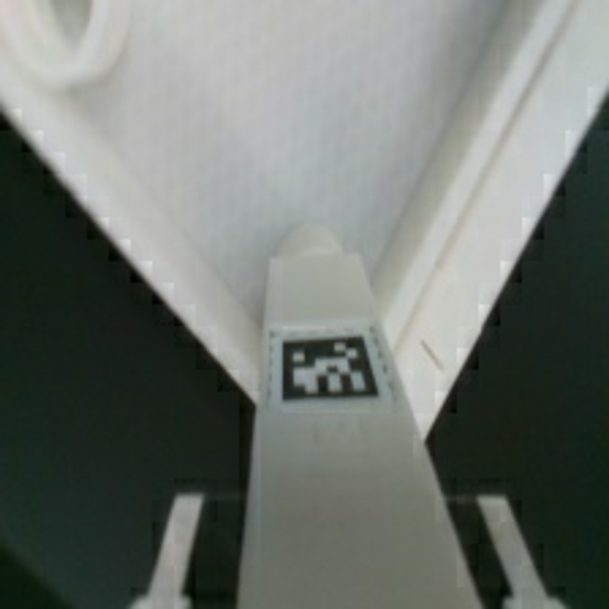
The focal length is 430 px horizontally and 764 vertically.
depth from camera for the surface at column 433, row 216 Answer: 14.7 cm
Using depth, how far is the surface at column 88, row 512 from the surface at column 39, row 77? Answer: 10.6 cm
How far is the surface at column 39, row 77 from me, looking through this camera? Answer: 13.1 cm
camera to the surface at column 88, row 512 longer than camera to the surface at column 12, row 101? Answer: yes
